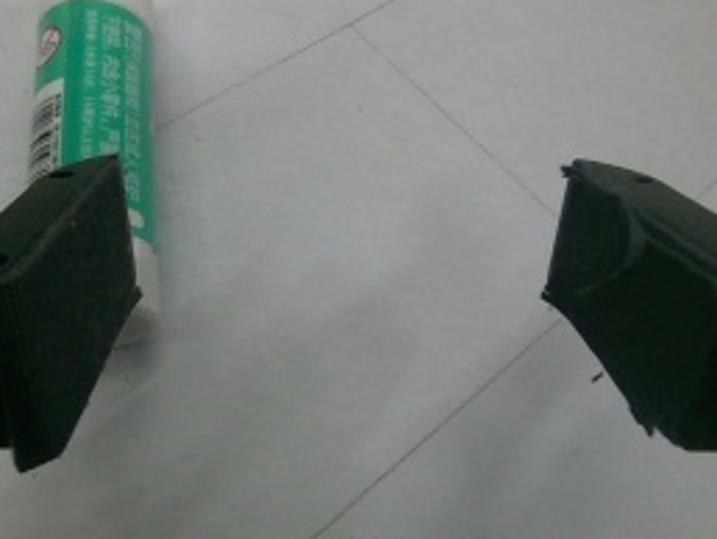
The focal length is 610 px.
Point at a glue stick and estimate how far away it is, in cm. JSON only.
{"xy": [93, 90], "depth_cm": 11.9}
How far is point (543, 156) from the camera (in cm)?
14.9
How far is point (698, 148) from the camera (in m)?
0.154
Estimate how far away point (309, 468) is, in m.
0.116
